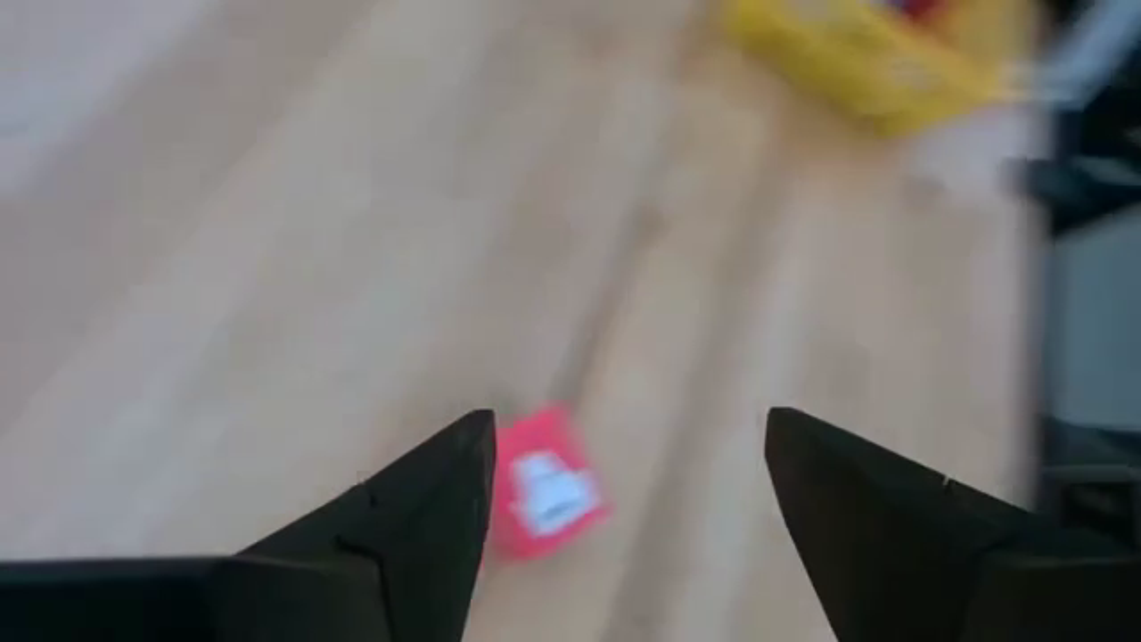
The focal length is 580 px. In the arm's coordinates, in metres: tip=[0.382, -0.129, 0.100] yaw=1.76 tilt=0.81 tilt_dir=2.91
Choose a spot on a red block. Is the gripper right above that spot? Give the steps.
Red block: pixel (542, 500)
Where the gripper would land: (514, 474)
Offset right in the image ≈ 0.008 m
Offset up in the image ≈ -0.007 m
Image right, in the arm's axes = (cos(yaw), sin(yaw)) = (cos(1.76), sin(1.76)) = (-0.188, 0.982)
Image up, in the arm's axes = (-sin(yaw), cos(yaw)) = (-0.982, -0.188)
Move = offset right × image right + offset up × image up = 0.008 × (-0.188, 0.982) + (-0.007) × (-0.982, -0.188) = (0.005, 0.009) m
Goal = tip + move = (0.382, -0.129) + (0.005, 0.009) = (0.387, -0.120) m
Length of the move = √(0.005² + 0.009²) = 0.010 m
Lined up (within 0.02 m)? 0.010 < 0.02, so yes
